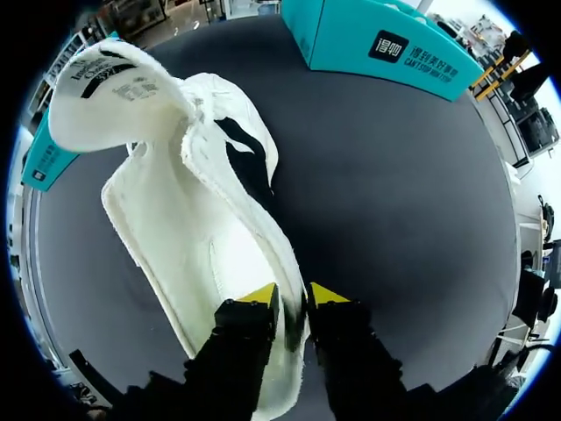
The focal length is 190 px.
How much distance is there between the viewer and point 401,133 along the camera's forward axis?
8.03 inches

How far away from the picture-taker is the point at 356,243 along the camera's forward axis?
0.571ft

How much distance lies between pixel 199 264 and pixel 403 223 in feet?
0.710

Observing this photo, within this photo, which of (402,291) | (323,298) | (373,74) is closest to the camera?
(323,298)

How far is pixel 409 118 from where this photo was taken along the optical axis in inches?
8.35

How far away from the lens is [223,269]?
14.6 centimetres

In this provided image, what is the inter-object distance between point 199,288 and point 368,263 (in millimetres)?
167

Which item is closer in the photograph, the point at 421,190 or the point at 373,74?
the point at 421,190

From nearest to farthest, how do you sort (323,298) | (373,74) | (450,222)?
(323,298), (450,222), (373,74)

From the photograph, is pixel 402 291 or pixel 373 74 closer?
pixel 402 291

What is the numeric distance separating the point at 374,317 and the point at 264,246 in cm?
15.6

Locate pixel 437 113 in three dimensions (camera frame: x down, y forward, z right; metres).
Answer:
(-0.193, 0.228, 0.271)

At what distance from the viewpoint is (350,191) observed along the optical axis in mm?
182

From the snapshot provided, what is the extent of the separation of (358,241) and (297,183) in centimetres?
8.3

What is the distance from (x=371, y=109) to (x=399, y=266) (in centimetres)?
20.3

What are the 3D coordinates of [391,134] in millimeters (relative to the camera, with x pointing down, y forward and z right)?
(-106, 201, 127)

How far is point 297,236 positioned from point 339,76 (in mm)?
239

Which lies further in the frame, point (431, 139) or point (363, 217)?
point (431, 139)

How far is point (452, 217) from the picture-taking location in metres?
0.193

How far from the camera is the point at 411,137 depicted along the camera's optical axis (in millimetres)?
205

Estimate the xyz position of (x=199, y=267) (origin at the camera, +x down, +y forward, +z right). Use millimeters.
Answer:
(47, 149, -87)

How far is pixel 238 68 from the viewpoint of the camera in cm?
20.0

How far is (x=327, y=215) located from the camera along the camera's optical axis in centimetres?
17.6
